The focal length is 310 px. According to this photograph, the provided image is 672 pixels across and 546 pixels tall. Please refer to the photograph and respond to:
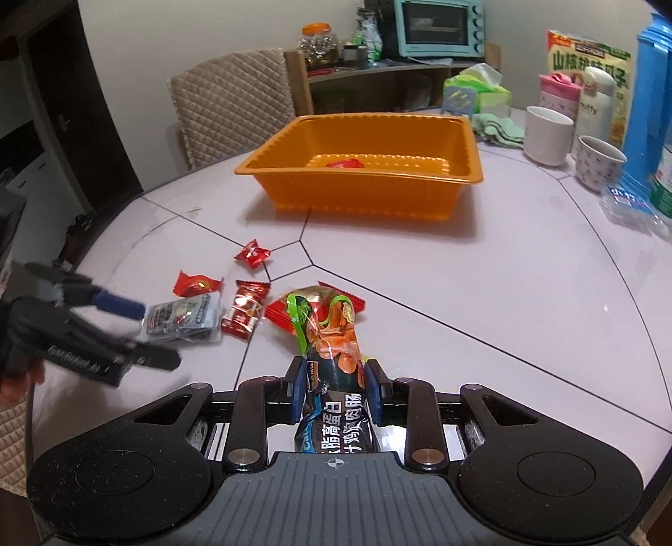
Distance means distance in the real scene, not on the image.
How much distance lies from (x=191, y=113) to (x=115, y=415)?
1072 millimetres

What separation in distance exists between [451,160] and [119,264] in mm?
508

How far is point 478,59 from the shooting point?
102.9cm

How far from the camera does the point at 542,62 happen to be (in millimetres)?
791

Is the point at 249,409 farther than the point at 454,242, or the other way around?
the point at 454,242

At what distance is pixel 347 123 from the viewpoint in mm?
445

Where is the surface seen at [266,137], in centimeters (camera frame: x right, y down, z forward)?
(-25.8, -57.7, 107.6)

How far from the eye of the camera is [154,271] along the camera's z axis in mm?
347

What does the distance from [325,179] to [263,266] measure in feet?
0.374

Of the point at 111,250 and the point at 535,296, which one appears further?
the point at 111,250

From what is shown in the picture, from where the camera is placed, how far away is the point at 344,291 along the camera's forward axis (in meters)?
0.283

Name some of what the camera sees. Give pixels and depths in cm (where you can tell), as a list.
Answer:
- blue thermos (650, 92)
- quilted chair (231, 105): 95.6 cm
- toaster oven (437, 27)
- green-edged sausage packet (331, 336): 14.6 cm
- orange tray (360, 197): 33.8 cm
- white table (504, 294): 25.3 cm

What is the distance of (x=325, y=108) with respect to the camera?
4.143 feet

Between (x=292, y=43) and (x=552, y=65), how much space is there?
105.6 centimetres

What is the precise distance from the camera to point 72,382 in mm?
245

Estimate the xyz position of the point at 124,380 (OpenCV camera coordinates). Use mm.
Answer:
(-200, 86, 242)

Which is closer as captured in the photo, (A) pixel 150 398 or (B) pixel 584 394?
(B) pixel 584 394

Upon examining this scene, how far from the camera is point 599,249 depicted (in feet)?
0.887
